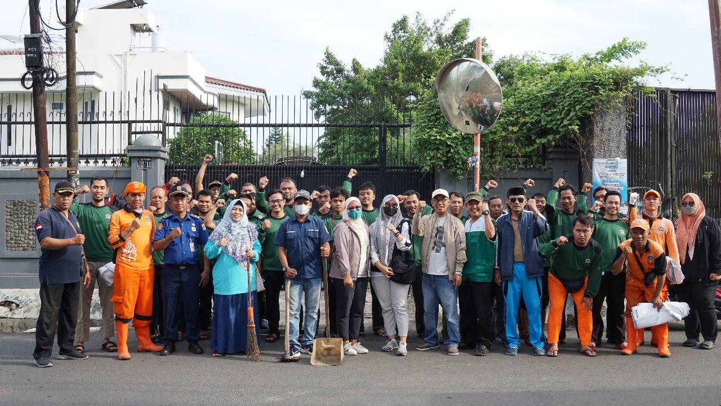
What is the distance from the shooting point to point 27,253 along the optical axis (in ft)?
38.5

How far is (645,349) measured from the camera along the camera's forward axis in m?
7.62

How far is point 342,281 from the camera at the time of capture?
24.4 ft

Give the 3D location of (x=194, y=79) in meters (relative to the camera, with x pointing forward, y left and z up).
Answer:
(26.94, 6.94, 5.16)

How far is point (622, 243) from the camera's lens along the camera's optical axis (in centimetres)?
750

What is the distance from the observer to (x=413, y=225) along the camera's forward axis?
7.62 meters

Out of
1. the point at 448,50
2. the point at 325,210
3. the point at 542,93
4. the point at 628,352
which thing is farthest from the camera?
the point at 448,50

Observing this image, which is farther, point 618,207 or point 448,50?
point 448,50

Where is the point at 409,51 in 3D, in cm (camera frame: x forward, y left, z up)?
(2716, -205, 636)

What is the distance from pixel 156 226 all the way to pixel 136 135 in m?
5.62

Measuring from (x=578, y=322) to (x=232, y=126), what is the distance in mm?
7010

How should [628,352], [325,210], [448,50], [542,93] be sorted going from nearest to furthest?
[628,352], [325,210], [542,93], [448,50]

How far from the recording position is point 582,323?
24.5 feet

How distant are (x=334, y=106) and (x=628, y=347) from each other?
20203mm

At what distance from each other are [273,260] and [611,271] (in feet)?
13.6

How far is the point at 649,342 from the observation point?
316 inches

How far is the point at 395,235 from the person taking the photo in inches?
292

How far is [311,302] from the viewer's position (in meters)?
7.49

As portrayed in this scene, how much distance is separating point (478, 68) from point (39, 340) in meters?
5.83

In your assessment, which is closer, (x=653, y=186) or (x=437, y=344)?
(x=437, y=344)

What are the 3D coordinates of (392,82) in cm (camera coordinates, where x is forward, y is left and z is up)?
(2777, -139, 520)

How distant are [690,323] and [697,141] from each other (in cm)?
579

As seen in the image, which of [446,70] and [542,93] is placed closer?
[446,70]
